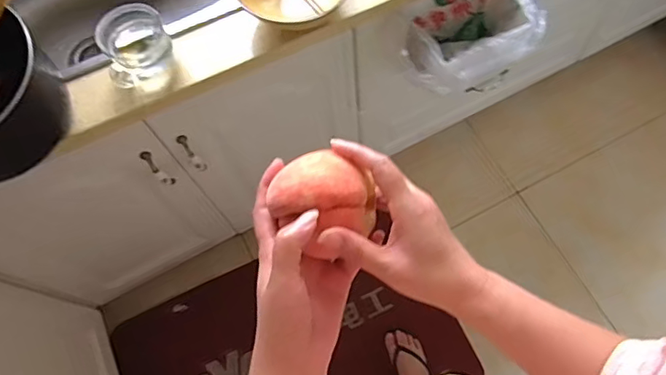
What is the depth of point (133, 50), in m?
0.689
